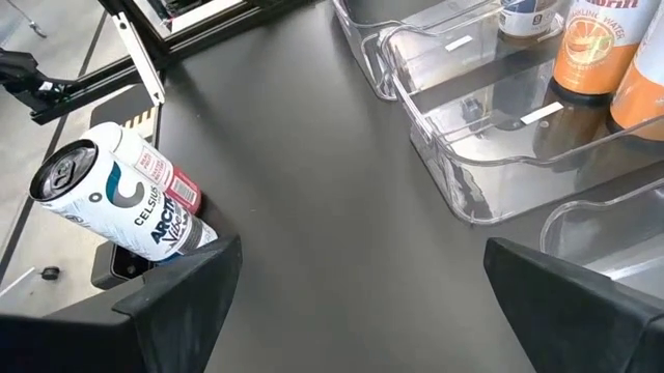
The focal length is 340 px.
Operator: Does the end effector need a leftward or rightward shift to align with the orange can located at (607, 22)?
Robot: right
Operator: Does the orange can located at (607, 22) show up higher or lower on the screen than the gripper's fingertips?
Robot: higher
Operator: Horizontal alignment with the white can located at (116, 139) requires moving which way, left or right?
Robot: left
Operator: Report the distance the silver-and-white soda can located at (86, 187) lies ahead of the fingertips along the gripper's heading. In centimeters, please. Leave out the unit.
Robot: 12
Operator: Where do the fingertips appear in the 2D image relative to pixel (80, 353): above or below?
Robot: above
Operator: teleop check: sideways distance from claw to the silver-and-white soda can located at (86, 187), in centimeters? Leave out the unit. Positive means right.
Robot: -18
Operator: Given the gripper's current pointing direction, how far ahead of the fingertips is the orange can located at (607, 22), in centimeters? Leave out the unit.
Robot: 19
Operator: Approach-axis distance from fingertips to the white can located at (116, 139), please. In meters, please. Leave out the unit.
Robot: 0.20
